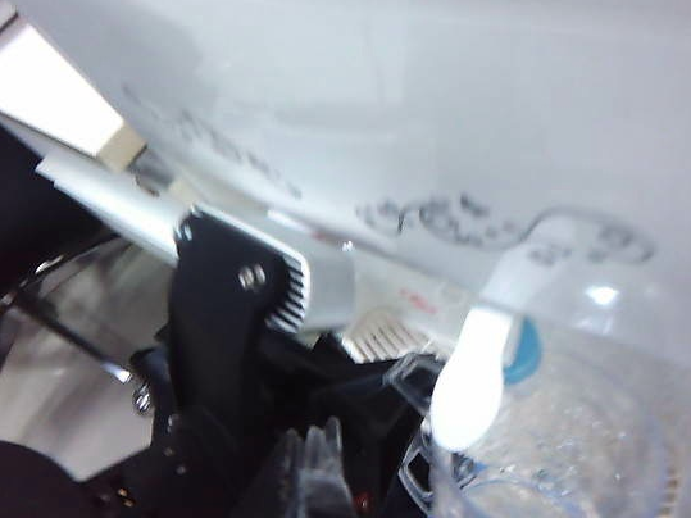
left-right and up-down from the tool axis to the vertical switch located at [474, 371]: 4.4 centimetres right, 5.1 centimetres down
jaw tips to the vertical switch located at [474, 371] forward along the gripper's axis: 6.2 centimetres
